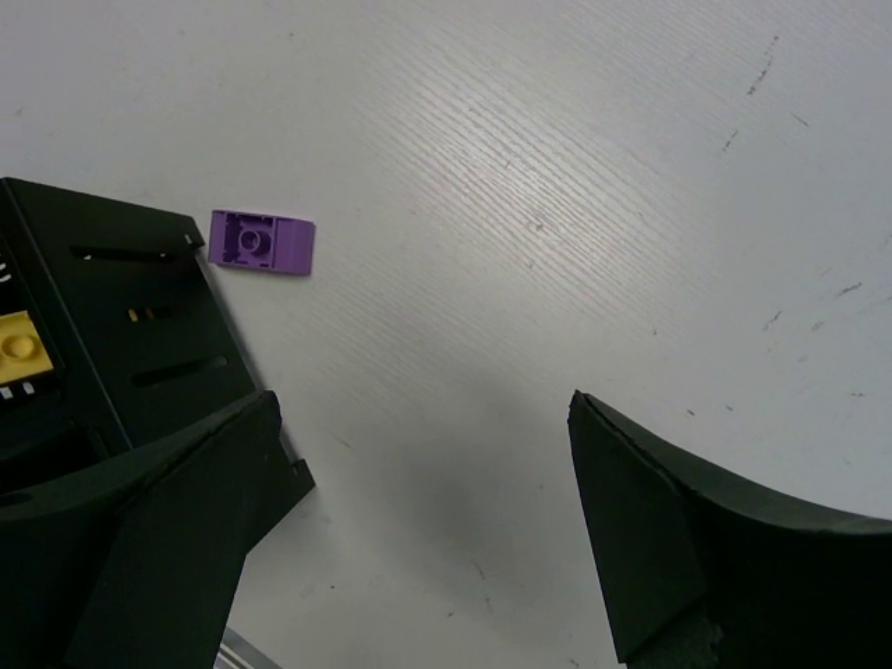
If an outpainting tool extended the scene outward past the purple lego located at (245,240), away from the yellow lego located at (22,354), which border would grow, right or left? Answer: right
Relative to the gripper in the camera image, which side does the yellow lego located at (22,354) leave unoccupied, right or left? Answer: right
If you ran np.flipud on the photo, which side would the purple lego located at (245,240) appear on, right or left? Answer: left
